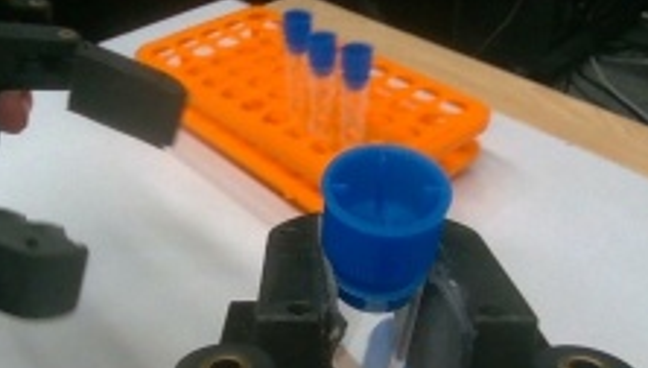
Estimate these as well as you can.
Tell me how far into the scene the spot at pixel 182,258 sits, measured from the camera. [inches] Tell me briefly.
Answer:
14.4 inches or so.
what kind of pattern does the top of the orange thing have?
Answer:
it has rows of holes in a grid.
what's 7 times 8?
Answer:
7 times 8 is 56.
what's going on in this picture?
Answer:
a dark gripper is in front of an orange rack on a white surface, with some clear tubes with blue tops in view.
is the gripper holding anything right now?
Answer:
yes, it's holding a clear tube with a blue cap.
